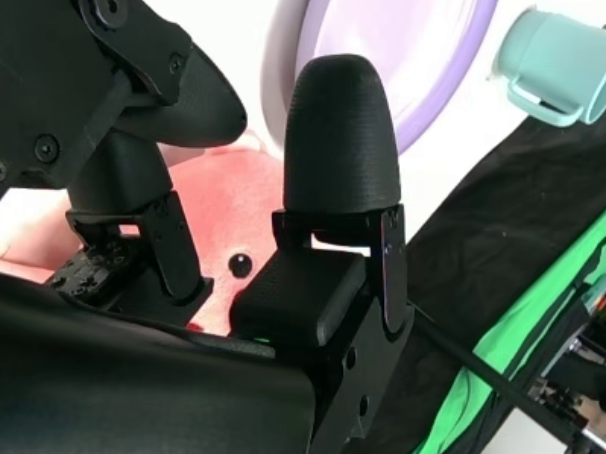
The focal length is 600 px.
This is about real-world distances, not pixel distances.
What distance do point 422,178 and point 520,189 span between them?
49.7 centimetres

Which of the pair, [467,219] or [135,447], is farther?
[467,219]

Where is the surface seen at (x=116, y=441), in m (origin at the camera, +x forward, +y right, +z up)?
(0.064, -0.020, -0.023)

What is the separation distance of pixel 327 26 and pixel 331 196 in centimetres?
22.1

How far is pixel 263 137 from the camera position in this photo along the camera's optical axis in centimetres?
33.3

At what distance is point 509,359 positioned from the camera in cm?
105.3

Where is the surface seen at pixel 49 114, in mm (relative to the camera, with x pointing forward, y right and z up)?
(80, -33, 15)

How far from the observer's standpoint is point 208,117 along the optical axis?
0.114 m

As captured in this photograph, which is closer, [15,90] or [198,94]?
[15,90]

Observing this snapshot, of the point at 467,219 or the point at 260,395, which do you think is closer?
the point at 260,395

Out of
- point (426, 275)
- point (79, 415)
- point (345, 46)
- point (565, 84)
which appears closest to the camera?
point (79, 415)

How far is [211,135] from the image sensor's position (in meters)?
0.118

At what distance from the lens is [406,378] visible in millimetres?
900

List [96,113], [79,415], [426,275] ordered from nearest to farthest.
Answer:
[79,415] → [96,113] → [426,275]

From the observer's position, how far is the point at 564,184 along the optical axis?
97.1 centimetres

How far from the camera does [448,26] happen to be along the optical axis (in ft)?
1.403

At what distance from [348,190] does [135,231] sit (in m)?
0.048

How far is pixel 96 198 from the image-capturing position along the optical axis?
5.07 inches

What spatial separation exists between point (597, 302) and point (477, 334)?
862 mm

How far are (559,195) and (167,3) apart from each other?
0.866m

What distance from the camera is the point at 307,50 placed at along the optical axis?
0.984 ft

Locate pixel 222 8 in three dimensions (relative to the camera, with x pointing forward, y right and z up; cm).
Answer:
(26.2, -3.5, 9.5)

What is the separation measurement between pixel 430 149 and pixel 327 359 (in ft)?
1.439
